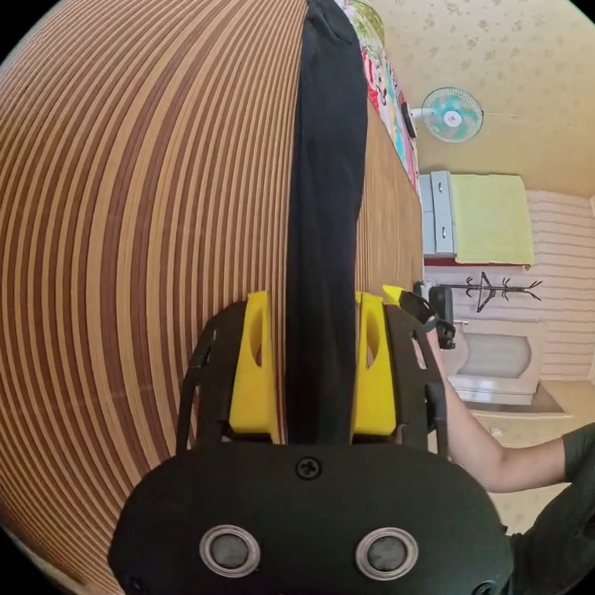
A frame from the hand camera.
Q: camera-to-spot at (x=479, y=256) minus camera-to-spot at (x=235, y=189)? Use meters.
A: 1.40
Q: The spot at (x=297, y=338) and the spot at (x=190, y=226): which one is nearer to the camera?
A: spot at (x=190, y=226)
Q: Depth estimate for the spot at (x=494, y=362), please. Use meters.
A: 1.63
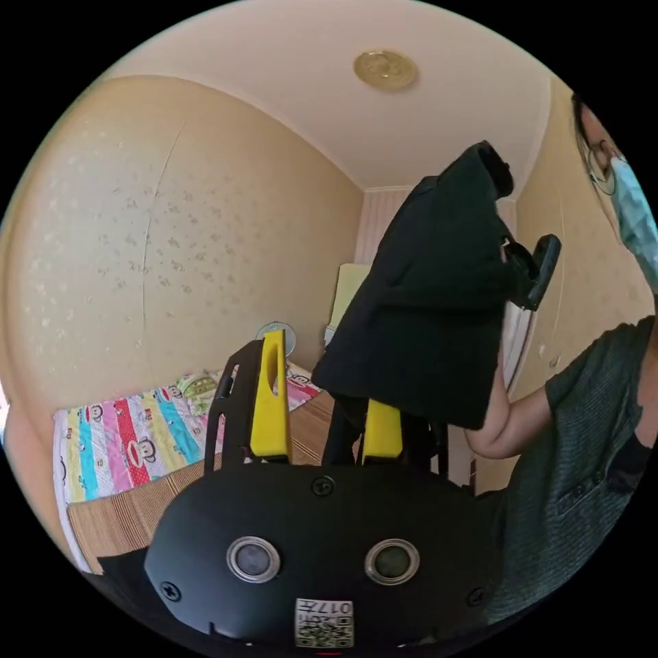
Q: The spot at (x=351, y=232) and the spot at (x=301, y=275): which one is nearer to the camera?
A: spot at (x=301, y=275)
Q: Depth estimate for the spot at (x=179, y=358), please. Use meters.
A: 1.12
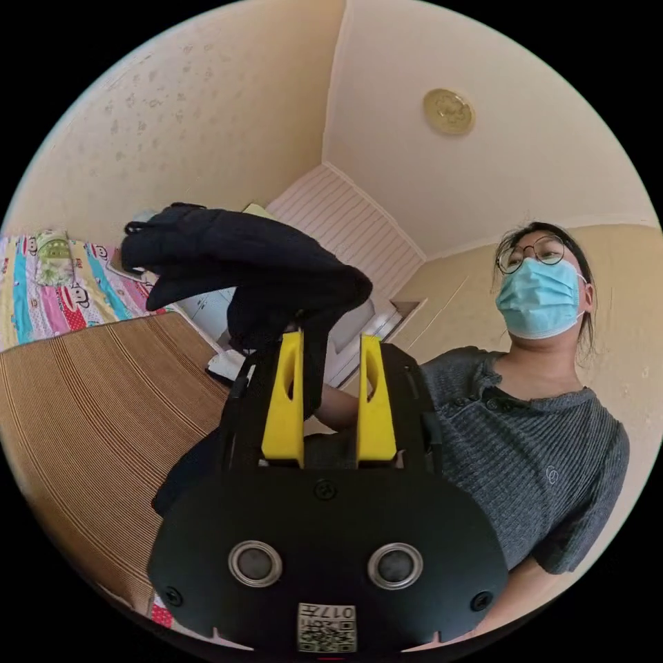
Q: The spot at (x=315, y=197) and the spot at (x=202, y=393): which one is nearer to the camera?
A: spot at (x=202, y=393)
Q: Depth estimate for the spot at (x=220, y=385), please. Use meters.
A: 0.90
